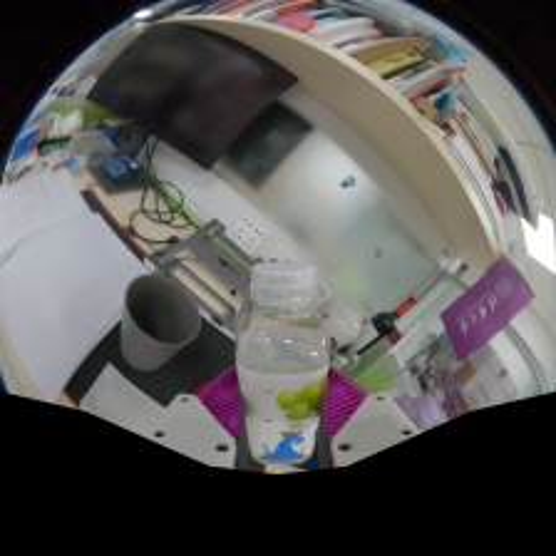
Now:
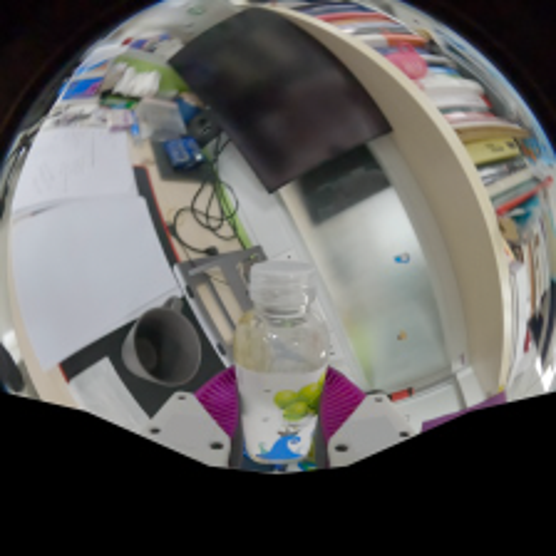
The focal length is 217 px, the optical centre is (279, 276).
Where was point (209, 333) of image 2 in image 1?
[198, 306]
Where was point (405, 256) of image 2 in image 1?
[350, 179]
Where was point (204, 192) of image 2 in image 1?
[148, 194]
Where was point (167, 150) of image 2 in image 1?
[105, 169]
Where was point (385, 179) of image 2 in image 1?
[307, 123]
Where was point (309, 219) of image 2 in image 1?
[250, 182]
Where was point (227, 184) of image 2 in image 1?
[166, 182]
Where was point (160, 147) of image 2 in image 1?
[98, 170]
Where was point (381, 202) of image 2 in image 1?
[310, 144]
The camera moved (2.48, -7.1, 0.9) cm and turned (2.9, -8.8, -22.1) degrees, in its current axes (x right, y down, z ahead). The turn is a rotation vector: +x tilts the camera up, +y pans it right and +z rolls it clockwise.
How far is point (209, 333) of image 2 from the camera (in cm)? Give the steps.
Match in image 1: (198, 306)
Lens distortion: small
Without the rotation = (198, 306) rotated by (-2.9, 8.8, 22.1) degrees = (226, 290)
Shift in y = 290 - 333 = -43 px
Pixels from centre = 290 - 276 = 14 px
Depth = (focal length · move down - pixels from centre · move ahead) / shift = (217 · (-7.1) - 14 · 0.9) / (-43) = (-1540.7 - 12.6) / (-43) = -1553.3 / (-43) = 36.1 cm
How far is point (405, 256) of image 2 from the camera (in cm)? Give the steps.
Match in image 1: (350, 179)
Lens distortion: too large to triangulate
Depth by eye ≈ 44.0 cm
